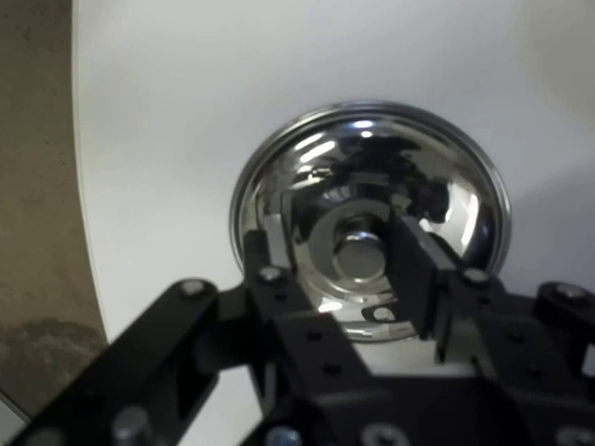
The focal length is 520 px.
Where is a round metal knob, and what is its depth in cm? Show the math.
Position in the image: (359, 261)
Endpoints: (359, 230), (359, 283)
Apparent size = 283 − 230 = 53 px
True size ≈ 1.9 cm
Depth = focal length × true size / apparent size = 520 × 1.9 / 53 = 18.6 cm
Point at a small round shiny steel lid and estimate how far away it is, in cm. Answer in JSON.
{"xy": [369, 160], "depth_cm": 17.4}
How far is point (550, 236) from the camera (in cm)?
17.8
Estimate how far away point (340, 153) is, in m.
0.176
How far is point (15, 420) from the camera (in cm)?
147.2
